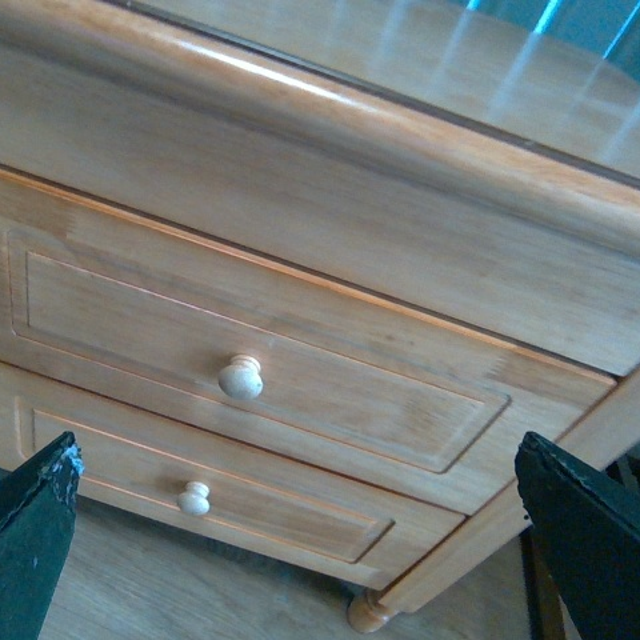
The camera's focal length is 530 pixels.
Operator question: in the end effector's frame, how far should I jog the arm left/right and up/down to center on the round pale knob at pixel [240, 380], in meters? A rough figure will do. left 0.01 m, down 0.10 m
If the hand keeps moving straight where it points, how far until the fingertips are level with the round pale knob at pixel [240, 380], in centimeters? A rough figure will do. 16 cm
